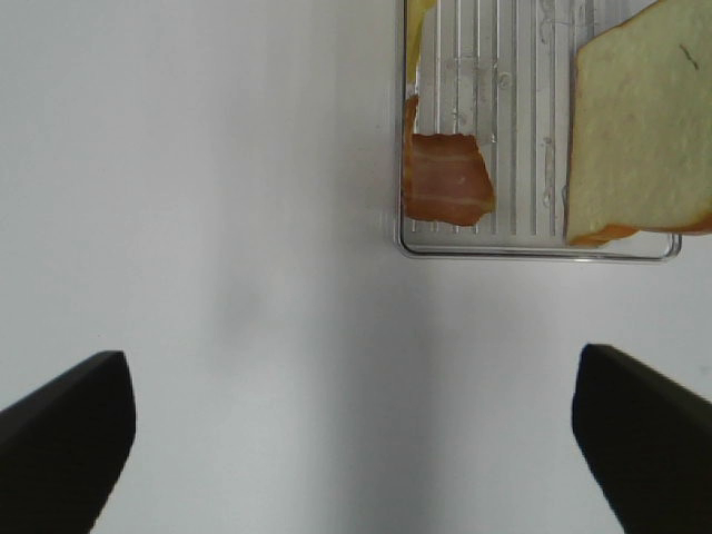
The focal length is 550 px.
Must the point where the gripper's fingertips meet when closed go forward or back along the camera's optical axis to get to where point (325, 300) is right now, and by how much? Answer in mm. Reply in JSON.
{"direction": "forward", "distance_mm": 167}

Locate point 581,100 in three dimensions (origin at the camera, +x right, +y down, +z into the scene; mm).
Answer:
(122, -76, 297)

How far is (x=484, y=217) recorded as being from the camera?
0.984 feet

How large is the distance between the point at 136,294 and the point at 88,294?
23 millimetres

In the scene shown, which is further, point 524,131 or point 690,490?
point 524,131

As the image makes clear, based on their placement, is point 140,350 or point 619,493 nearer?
point 619,493

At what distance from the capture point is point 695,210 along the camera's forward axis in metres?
0.214

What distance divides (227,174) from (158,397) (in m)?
0.118

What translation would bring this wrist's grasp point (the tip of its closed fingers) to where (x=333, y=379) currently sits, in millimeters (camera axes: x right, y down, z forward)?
(-11, 40, 164)

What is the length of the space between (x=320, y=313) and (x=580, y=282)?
0.466ft

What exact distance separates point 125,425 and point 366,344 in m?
0.181

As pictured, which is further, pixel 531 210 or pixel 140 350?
pixel 531 210

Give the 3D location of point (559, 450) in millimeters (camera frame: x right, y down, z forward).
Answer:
(108, 110, 293)

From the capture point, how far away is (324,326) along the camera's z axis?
28.7cm

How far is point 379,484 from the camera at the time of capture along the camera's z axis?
28.3 cm

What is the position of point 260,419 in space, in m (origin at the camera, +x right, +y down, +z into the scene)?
(-0.047, 0.090, 0.280)

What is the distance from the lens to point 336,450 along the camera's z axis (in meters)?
0.282

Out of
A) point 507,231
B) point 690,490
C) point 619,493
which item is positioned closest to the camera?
point 690,490

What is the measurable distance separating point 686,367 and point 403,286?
6.38 inches

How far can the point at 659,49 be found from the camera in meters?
0.241

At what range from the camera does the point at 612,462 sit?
0.107m

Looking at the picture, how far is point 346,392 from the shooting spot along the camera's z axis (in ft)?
0.935

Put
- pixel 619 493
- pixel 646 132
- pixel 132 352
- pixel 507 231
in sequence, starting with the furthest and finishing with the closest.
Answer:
pixel 507 231
pixel 132 352
pixel 646 132
pixel 619 493

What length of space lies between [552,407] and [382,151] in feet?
0.538

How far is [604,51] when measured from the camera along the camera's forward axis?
0.280m

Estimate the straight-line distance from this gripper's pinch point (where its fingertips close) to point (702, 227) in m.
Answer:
0.167

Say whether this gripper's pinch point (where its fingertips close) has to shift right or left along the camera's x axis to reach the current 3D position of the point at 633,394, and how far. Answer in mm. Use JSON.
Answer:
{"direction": "right", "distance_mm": 50}
